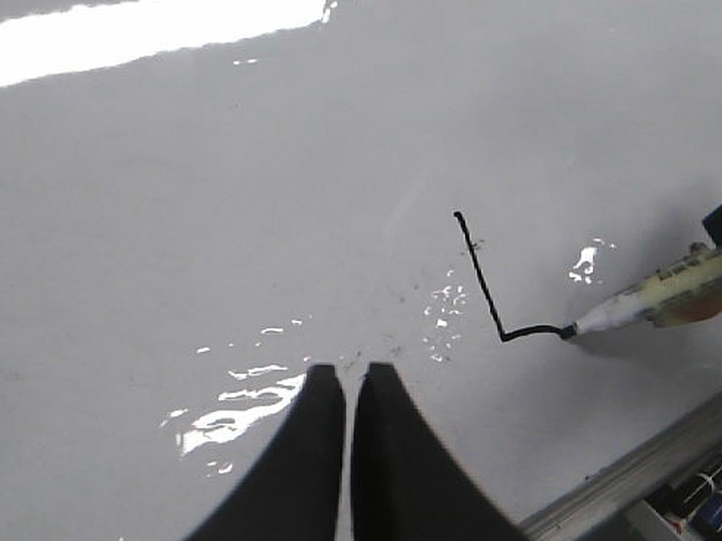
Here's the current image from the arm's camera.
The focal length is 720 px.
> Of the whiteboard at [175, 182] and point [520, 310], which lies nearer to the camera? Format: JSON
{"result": "whiteboard at [175, 182]"}
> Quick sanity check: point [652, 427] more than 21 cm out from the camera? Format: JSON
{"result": true}
